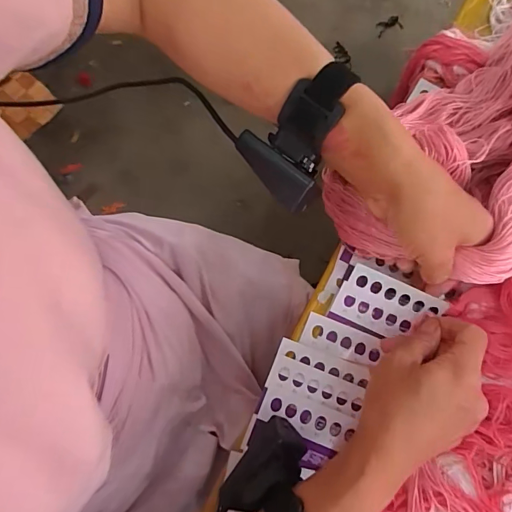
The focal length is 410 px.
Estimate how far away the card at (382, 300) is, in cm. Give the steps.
Endpoints: (350, 273), (441, 315)
Actual size ≈ 8.8 cm
Apparent size = √((441 - 350)² + (315 - 273)²) = 100 px
Depth = focal length × actual size / apparent size = 410 × 8.8 / 100 = 36.1 cm
